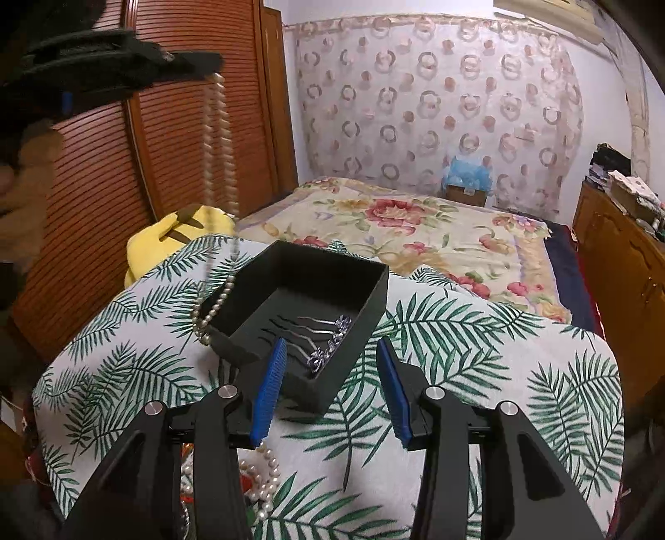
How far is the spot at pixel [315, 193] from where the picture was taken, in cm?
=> 125.1 cm
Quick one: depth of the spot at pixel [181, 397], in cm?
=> 18.8 cm
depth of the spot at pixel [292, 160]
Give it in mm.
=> 2076 mm
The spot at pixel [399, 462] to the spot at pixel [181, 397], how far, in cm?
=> 19.3 cm
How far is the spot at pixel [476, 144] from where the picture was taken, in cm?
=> 147.6 cm
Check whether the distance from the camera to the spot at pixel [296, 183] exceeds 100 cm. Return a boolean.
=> True
